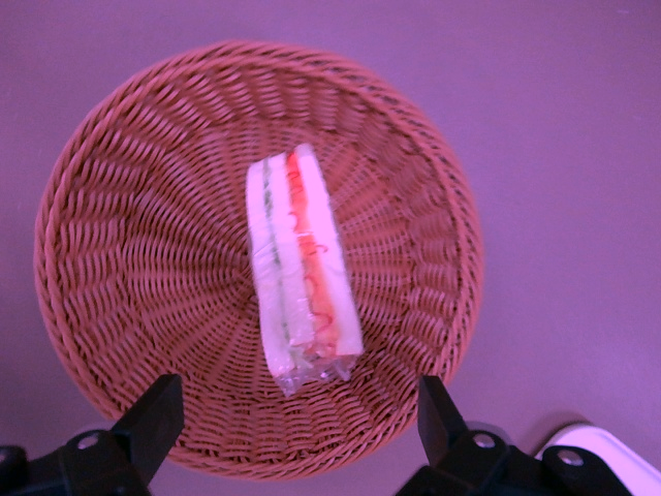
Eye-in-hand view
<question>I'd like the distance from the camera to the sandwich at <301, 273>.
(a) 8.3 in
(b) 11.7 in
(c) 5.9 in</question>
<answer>a</answer>
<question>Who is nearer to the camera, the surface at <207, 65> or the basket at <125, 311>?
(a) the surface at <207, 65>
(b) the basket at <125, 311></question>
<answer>a</answer>
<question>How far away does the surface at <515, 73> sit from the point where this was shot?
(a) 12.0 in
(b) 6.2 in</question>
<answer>a</answer>
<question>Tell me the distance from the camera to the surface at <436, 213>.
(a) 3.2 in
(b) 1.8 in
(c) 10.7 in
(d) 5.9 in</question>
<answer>c</answer>
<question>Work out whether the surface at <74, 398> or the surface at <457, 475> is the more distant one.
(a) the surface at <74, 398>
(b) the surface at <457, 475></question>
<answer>a</answer>
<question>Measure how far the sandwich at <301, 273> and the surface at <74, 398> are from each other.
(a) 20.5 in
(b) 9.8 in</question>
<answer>b</answer>
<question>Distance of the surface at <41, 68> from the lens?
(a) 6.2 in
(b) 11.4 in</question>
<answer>b</answer>
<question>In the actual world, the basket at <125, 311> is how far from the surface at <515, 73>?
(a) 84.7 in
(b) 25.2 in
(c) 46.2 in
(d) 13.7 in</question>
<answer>d</answer>
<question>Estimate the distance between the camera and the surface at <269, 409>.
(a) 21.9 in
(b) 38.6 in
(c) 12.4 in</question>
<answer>c</answer>
